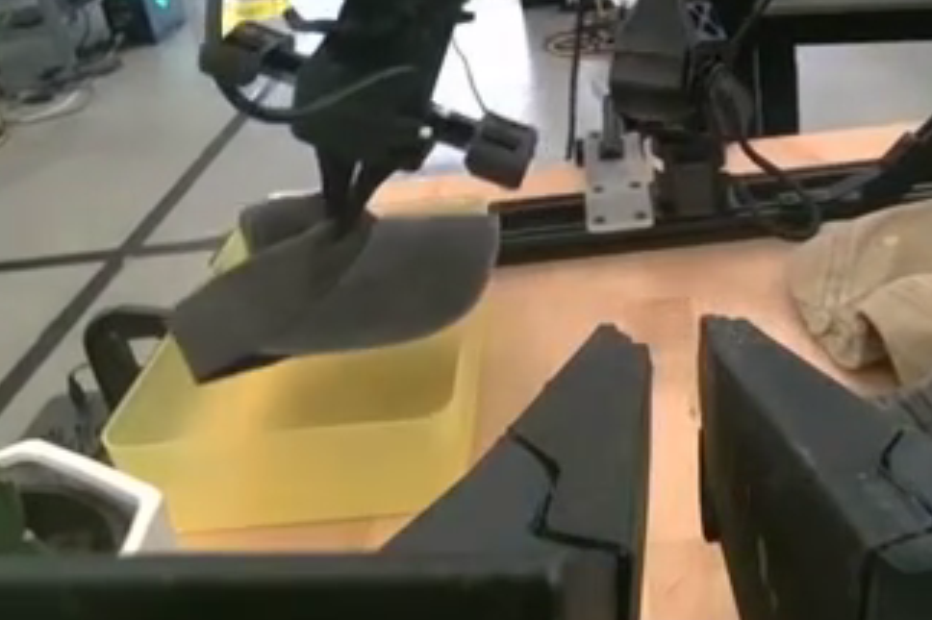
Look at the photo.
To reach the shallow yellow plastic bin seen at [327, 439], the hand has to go left.
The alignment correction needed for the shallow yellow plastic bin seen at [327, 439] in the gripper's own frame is 5.4 in left and 9.0 in down.
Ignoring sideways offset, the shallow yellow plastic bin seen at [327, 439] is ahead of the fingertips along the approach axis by 11.8 in.
